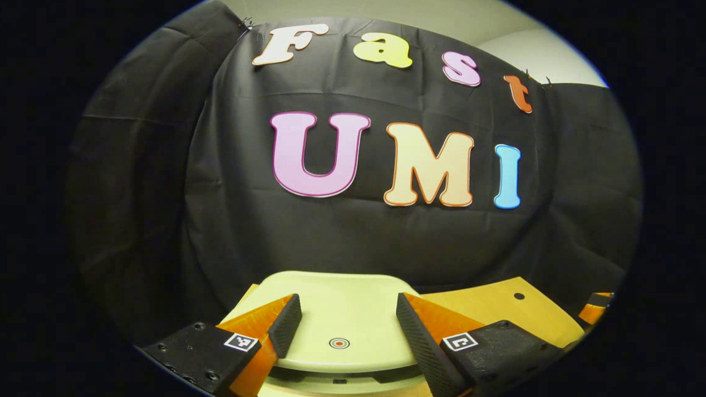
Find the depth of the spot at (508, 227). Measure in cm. 61.5 cm
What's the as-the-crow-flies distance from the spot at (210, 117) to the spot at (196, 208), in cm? 38.6 cm
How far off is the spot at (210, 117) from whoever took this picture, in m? 0.514 m
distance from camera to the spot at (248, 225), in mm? 597 mm
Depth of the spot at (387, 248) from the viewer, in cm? 62.3 cm
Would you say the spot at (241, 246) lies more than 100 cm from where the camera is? No
